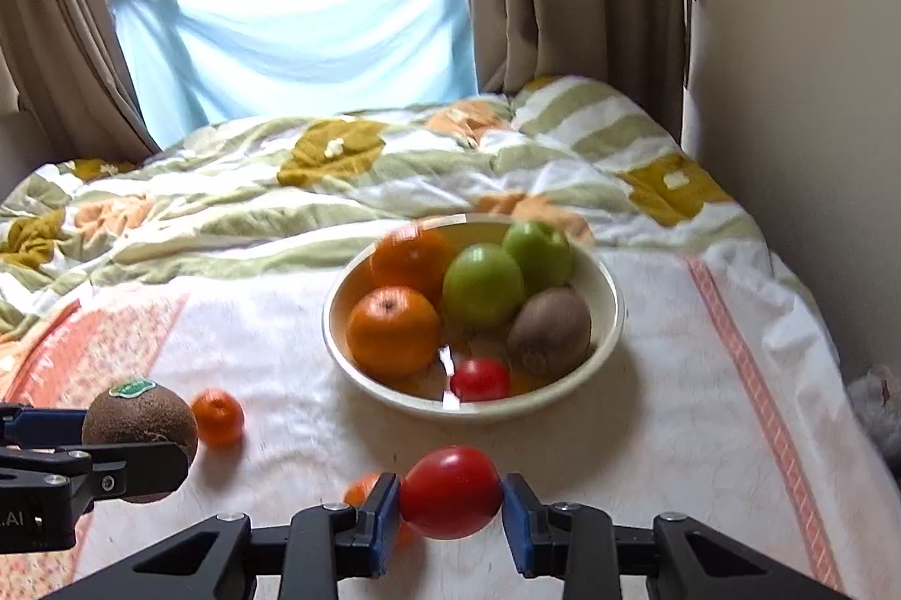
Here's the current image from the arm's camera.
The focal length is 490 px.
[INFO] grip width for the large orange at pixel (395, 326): 5.8 cm
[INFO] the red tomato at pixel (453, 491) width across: 2.9 cm
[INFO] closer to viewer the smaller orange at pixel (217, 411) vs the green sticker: the green sticker
